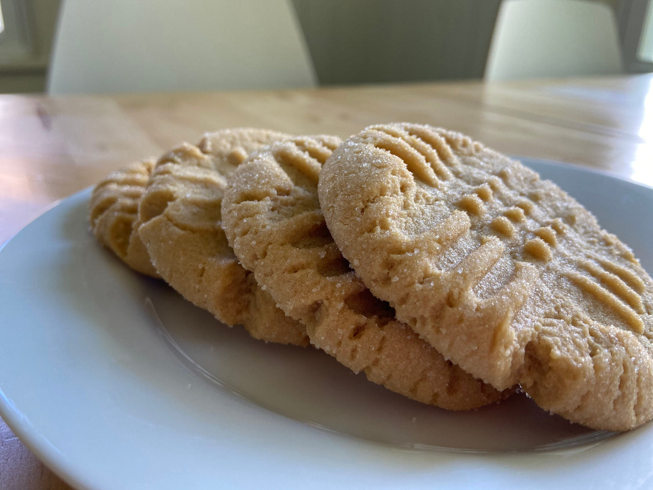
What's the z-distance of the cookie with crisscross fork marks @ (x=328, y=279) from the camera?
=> That's 14.2 centimeters.
